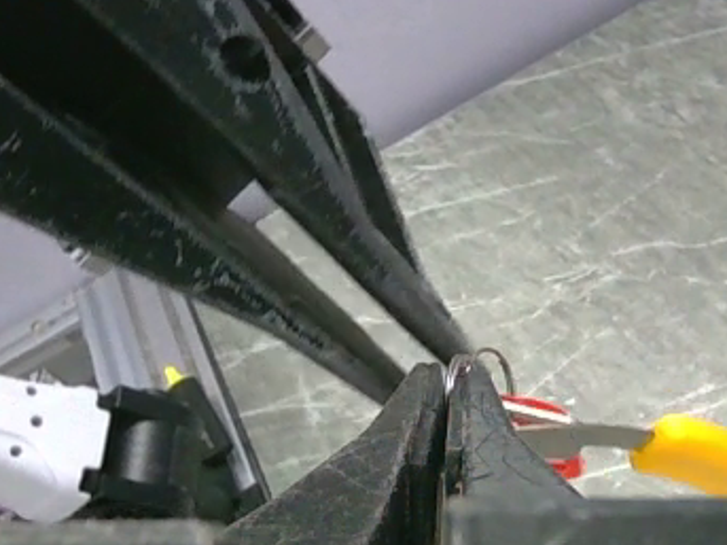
[request] Range to point x=704, y=164?
[reply] roughly 633 mm
[request] how far away is point x=380, y=208 from the camera in this shot
[reply] roughly 180 mm
[request] What distance is point x=81, y=416 from the camera at?
[reply] roughly 469 mm
[request] Distance of point x=242, y=461 from the lens?
[reply] roughly 619 mm
[request] closer to camera: point x=60, y=488 or point x=692, y=20?
[reply] point x=60, y=488
[request] the camera and point x=20, y=73 less than 200 mm apart? Answer yes or no.
[reply] yes
[request] How far is point x=20, y=73 to point x=242, y=461?
[reply] roughly 498 mm
